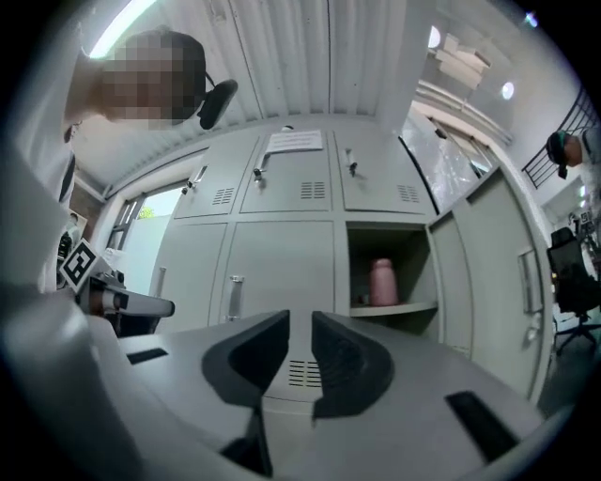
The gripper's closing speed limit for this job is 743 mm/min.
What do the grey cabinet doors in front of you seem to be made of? They seem to be made of painted metal.
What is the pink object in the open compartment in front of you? It is a pink bottle.
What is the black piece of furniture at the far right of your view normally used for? Sitting on
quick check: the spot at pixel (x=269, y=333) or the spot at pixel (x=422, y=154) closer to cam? spot at pixel (x=269, y=333)
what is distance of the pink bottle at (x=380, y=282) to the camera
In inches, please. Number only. 14.2
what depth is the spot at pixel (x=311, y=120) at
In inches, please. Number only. 46.4
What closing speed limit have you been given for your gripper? My gripper's closing speed limit is 743 mm/min.
